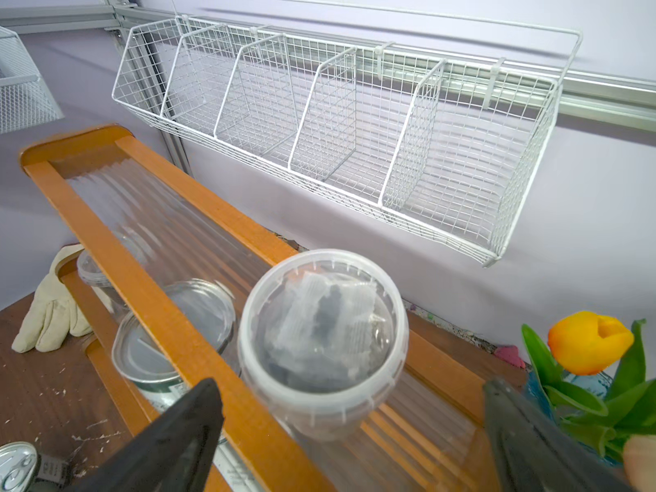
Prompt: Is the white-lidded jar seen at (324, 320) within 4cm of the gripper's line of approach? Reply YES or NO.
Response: YES

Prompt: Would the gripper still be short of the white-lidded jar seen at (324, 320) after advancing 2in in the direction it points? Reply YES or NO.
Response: NO

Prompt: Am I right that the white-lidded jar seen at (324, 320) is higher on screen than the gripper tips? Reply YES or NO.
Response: YES

